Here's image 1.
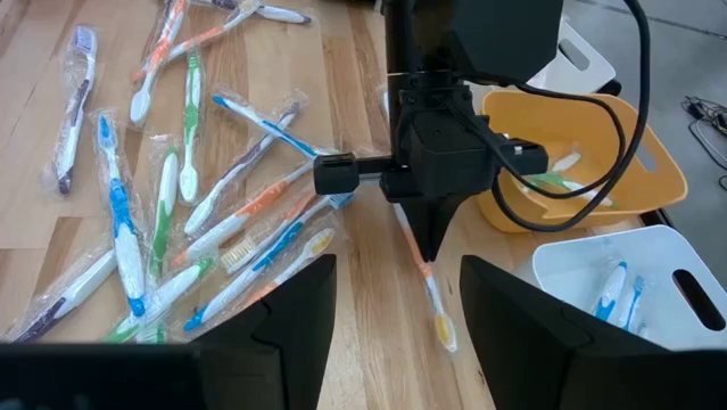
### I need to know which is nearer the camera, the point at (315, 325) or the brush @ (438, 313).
The point at (315, 325)

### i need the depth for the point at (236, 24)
Around 43.9 centimeters

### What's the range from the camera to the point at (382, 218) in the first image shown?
Around 35.8 centimeters

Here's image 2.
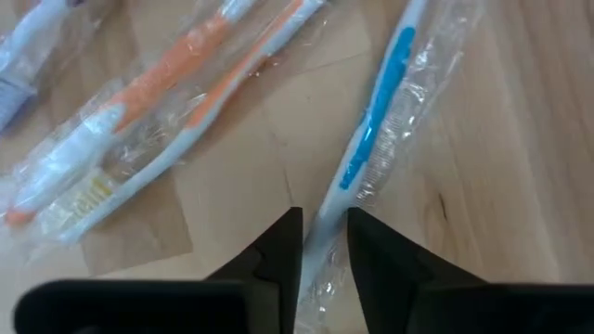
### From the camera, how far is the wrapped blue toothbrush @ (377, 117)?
Around 10.8 centimeters

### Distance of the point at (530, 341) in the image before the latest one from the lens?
Around 6.9 centimeters

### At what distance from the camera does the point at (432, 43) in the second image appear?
Around 10.9 centimeters

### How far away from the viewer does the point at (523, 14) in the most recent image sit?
Around 10.6 centimeters

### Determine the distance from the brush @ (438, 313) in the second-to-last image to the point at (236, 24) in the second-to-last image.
Around 39.6 centimeters

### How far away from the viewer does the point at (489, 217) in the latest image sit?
Around 10.9 centimeters

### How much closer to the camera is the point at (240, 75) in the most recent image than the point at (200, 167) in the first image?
21.9 centimeters

